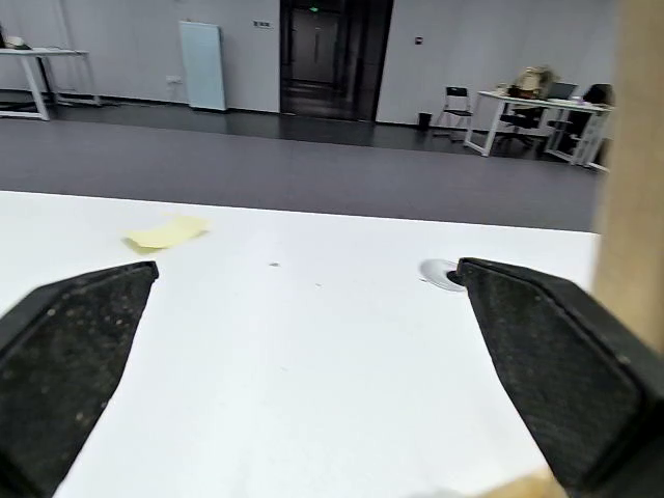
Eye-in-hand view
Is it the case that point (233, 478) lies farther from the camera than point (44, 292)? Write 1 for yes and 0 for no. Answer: 1
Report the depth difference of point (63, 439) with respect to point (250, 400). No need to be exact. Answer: about -0.14 meters
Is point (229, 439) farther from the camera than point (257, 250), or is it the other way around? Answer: point (257, 250)
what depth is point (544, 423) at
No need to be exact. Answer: about 0.07 meters
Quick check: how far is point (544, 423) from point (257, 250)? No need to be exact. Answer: about 0.32 meters
